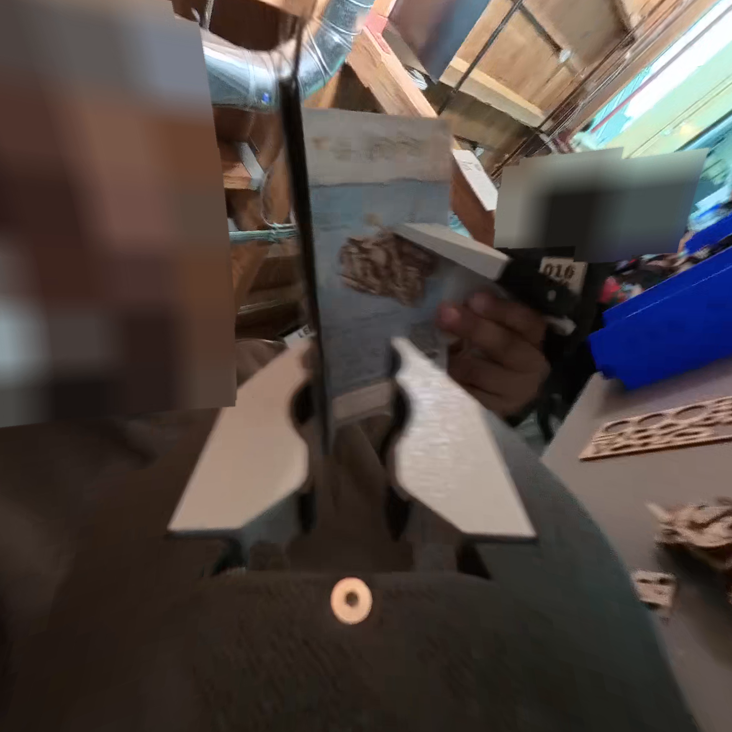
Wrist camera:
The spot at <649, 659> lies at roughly 4.9 centimeters from the camera.
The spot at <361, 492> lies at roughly 35.0 centimeters from the camera.
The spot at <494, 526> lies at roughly 6.5 centimeters from the camera.
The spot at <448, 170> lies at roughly 18.7 centimeters from the camera.
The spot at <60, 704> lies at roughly 4.1 centimeters from the camera.
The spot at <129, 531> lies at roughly 6.1 centimeters from the camera.
